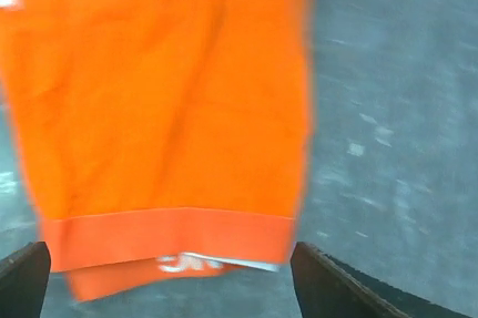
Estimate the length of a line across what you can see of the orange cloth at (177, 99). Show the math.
True size: about 17.7 cm
Edges: (11, 109), (309, 92)
Apparent size = sqrt((309 - 11)^2 + (109 - 92)^2) = 298 px
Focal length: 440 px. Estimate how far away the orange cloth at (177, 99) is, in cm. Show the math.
Depth = focal length * true size / apparent size = 440 * 17.7 / 298 = 26.1 cm
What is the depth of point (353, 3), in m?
0.29
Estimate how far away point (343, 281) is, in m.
0.11
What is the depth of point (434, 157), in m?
0.32
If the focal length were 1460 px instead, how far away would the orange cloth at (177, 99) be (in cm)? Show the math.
Depth = focal length * true size / apparent size = 1460 * 17.7 / 298 = 86.7 cm
